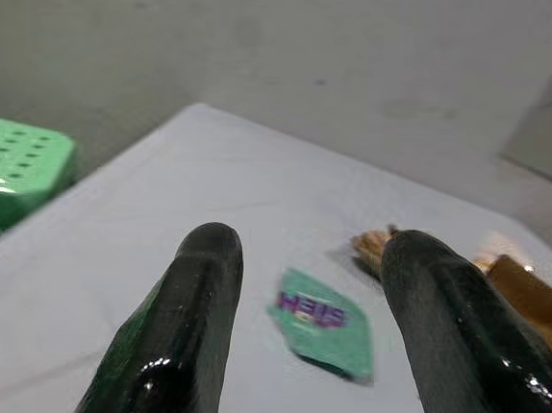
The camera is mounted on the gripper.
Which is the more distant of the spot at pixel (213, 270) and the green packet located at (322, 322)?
the green packet located at (322, 322)
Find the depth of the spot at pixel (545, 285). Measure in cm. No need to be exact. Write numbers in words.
thirty-three centimetres
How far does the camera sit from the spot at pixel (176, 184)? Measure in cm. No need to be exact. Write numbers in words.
forty-one centimetres
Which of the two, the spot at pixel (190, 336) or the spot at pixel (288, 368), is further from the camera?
the spot at pixel (288, 368)
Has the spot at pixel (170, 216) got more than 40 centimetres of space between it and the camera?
nope
